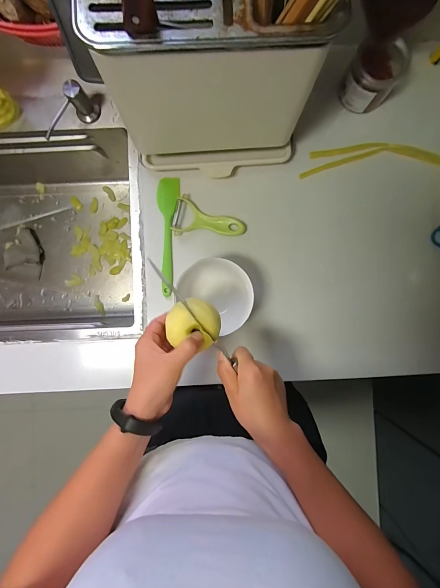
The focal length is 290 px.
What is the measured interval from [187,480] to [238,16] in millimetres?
492

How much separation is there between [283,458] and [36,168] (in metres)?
0.806

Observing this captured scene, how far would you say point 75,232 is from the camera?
2.452 feet

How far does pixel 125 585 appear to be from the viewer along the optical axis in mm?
186

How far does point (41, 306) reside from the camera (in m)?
0.738

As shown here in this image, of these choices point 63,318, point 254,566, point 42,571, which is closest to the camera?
point 254,566

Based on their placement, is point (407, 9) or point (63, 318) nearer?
point (407, 9)

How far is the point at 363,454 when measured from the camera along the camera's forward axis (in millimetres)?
1619

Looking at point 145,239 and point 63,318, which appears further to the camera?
point 63,318

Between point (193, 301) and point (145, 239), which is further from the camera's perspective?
point (145, 239)

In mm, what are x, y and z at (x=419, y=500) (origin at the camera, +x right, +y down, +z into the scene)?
(706, 730, 1038)

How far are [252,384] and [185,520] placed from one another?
0.535 ft

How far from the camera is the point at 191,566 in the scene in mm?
195

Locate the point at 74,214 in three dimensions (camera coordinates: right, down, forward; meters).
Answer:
(-0.372, -0.203, 0.749)

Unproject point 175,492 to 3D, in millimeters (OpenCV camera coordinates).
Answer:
(-49, 219, 325)

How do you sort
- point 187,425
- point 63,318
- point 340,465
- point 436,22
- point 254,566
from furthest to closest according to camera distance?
point 340,465 > point 63,318 > point 436,22 > point 187,425 > point 254,566

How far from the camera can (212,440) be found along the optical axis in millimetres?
388

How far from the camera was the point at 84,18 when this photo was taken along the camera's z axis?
0.936 ft

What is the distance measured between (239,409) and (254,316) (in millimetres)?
191

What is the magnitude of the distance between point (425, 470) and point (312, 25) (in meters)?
1.305

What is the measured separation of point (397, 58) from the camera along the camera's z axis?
0.483 m

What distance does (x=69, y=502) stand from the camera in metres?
0.316

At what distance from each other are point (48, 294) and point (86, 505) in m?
0.563
